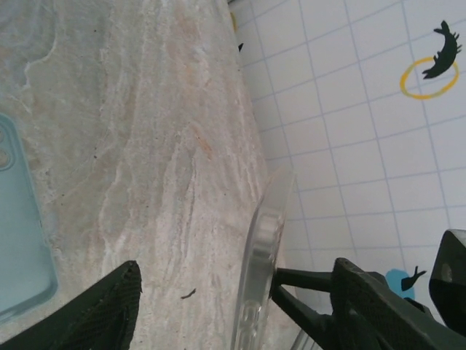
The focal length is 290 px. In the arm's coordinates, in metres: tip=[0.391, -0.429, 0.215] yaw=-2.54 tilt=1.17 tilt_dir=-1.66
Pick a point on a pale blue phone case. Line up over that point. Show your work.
Pale blue phone case: pixel (28, 276)
Going straight down, the gripper lands at: (2, 272)
Offset right in the image ~ 0.017 m
Offset up in the image ~ -0.003 m
Image right, in the arm's axes = (cos(yaw), sin(yaw)) = (cos(-2.54), sin(-2.54)) = (-0.824, -0.566)
Image up, in the arm's axes = (-sin(yaw), cos(yaw)) = (0.566, -0.824)
Move = offset right * image right + offset up * image up = 0.017 * (-0.824, -0.566) + (-0.003) * (0.566, -0.824) = (-0.016, -0.007) m
Target = tip + move = (0.391, -0.429) + (-0.016, -0.007) = (0.375, -0.436) m
Length of the move = sqrt((-0.016)**2 + (-0.007)**2) = 0.017 m
Already lined up (within 0.02 m)? 0.017 < 0.02, so yes
